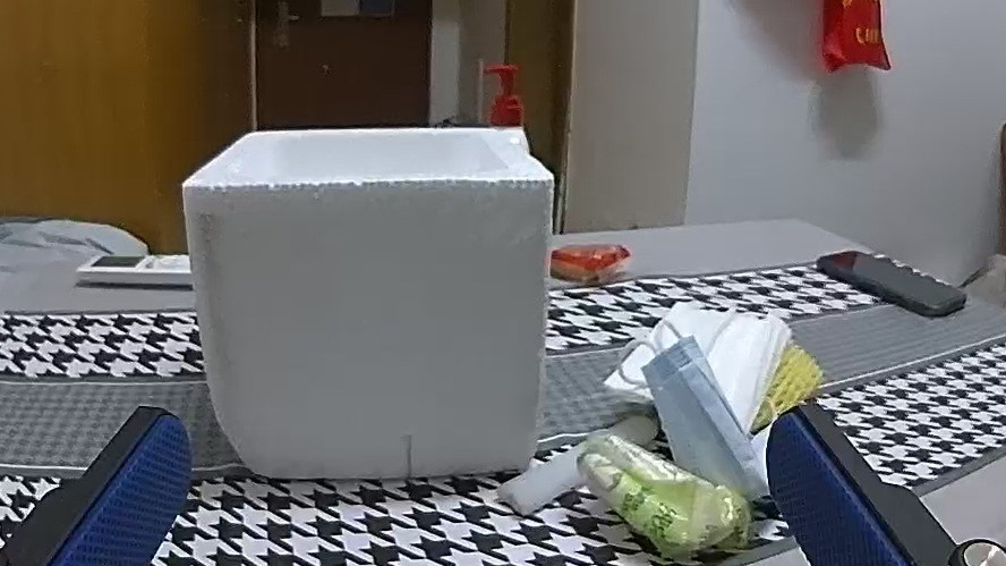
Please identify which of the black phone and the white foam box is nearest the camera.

white foam box

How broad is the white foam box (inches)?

6.2

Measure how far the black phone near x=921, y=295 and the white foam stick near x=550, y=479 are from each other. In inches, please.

17.2

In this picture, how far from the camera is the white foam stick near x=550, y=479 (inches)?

12.6

